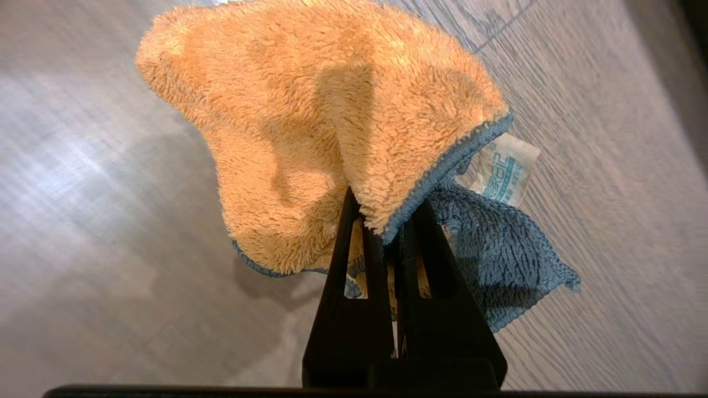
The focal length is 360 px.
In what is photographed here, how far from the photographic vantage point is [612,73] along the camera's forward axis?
257 millimetres

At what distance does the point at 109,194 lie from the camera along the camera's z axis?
220 millimetres

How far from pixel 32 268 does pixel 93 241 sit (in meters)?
0.042

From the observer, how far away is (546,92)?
0.250m

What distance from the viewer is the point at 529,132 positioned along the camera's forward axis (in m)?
0.257

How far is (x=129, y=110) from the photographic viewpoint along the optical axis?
21.0 centimetres

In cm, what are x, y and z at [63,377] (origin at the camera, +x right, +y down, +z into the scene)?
(-19.7, 12.7, 24.2)

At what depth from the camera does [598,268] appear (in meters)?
0.290

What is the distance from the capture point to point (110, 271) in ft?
0.752

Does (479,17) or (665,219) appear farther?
(665,219)

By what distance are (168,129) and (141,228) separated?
6.6 centimetres

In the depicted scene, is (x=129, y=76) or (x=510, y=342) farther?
(x=510, y=342)

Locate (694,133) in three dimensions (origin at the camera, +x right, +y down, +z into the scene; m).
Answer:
(0.272, -0.048, 0.270)

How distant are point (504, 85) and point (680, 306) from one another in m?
0.272

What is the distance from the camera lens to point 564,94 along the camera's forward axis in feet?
0.831

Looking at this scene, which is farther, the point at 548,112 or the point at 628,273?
the point at 628,273

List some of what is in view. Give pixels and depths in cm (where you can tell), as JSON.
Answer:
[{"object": "cloth", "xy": [326, 121]}, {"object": "small white tag", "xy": [506, 168], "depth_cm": 24.5}]

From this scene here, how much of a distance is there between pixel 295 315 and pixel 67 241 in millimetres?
153
